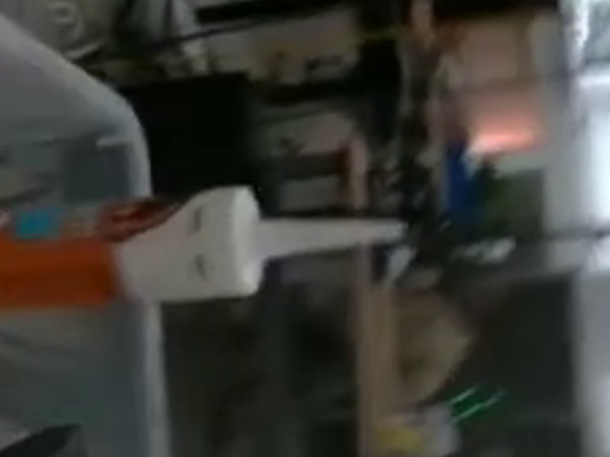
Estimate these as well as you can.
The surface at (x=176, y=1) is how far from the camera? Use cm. 327 cm
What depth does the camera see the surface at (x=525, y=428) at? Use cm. 406 cm
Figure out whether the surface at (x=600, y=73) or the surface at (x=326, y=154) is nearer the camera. the surface at (x=326, y=154)
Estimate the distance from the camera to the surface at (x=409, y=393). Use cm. 299 cm
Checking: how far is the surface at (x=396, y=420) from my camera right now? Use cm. 265 cm
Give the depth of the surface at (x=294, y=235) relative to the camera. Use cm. 39 cm
